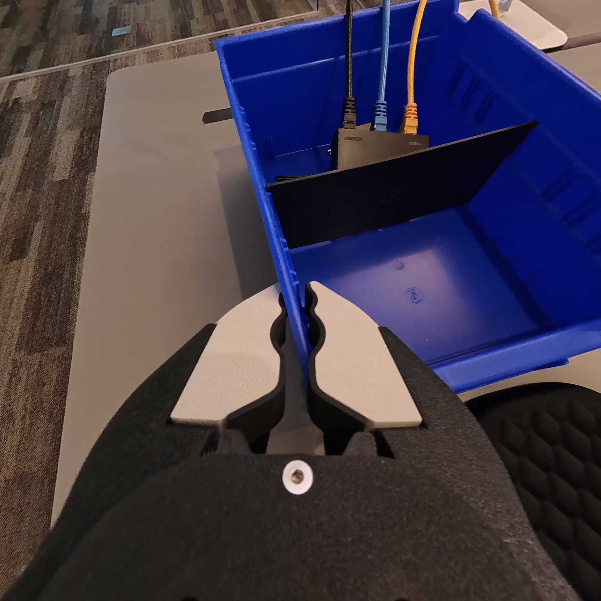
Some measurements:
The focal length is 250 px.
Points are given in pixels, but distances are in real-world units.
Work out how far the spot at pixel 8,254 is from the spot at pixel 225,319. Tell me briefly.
Close to 1.779 m.
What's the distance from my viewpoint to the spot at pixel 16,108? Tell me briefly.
About 1.737 m.
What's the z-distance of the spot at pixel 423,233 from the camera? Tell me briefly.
Close to 0.237 m.
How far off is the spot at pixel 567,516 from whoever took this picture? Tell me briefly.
The depth is 0.138 m.
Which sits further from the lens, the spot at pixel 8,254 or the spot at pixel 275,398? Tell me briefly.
The spot at pixel 8,254, I'd say.
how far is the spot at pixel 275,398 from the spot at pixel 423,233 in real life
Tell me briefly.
Straight line: 0.226 m.
